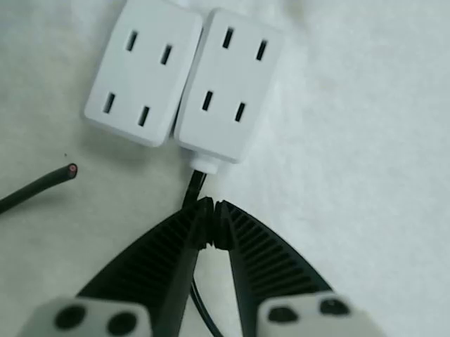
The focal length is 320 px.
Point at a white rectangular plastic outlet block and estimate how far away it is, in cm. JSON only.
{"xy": [133, 101], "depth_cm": 10.9}
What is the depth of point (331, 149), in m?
0.136
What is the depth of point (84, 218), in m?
0.135
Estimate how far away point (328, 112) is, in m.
0.133
